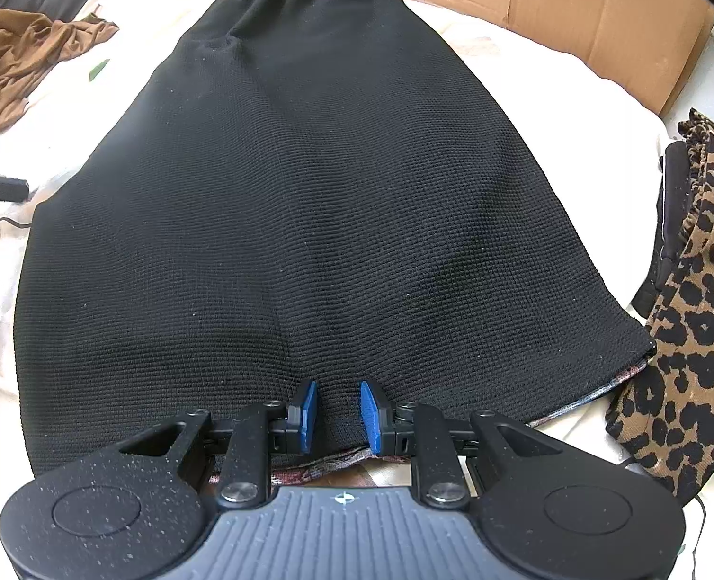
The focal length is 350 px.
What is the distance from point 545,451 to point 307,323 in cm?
12.4

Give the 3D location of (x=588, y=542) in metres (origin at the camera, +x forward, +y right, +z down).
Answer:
(0.038, 0.040, 0.042)

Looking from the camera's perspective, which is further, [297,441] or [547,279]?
[547,279]

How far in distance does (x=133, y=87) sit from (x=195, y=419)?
18.75 inches

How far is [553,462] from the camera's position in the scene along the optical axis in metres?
0.063

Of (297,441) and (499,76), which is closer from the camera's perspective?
(297,441)

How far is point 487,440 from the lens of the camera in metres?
0.078

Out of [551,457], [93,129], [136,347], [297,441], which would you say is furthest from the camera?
[93,129]

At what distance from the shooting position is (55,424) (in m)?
0.134

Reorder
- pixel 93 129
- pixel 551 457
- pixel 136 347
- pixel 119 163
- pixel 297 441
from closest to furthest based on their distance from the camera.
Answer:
1. pixel 551 457
2. pixel 297 441
3. pixel 136 347
4. pixel 119 163
5. pixel 93 129

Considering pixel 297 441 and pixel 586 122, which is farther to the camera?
pixel 586 122

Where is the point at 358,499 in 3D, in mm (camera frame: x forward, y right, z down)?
(59, 1, 40)

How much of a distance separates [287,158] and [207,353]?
0.127m

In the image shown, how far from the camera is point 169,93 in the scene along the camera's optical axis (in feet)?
0.847

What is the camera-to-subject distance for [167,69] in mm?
275

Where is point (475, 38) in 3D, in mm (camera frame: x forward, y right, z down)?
(355, 155, -329)

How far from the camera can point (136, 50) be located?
38.7 centimetres

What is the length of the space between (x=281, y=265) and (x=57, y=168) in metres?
0.360

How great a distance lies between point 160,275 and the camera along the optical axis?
0.185 metres

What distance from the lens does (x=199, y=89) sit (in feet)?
0.838

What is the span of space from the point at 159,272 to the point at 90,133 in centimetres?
30.8

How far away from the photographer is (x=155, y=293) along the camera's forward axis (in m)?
0.178
